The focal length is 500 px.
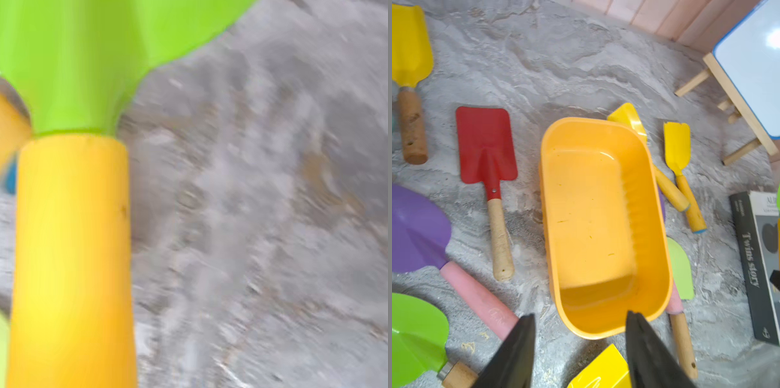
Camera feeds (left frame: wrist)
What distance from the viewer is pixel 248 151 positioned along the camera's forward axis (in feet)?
0.76

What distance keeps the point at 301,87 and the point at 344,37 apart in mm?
25

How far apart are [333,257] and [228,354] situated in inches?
2.20

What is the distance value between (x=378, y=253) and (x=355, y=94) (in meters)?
0.06

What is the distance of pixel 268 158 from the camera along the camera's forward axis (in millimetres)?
231

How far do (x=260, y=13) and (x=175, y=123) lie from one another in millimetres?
56

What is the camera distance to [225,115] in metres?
0.23

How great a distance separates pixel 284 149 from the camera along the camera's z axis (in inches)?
9.12

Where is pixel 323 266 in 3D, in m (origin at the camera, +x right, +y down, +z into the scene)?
(0.050, 0.029, 0.221)

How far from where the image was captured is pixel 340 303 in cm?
21.8

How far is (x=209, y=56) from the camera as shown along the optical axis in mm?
241

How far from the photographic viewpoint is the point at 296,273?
0.22 m

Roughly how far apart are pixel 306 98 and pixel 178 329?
105 mm

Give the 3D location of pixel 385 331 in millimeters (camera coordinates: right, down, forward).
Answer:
(73, 52, 216)

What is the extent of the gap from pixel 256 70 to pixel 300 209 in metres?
0.06

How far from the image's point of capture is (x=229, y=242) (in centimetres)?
22.3

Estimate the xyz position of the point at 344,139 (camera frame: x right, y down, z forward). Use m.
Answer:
(0.058, -0.019, 0.233)

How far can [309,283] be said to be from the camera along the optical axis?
0.22m
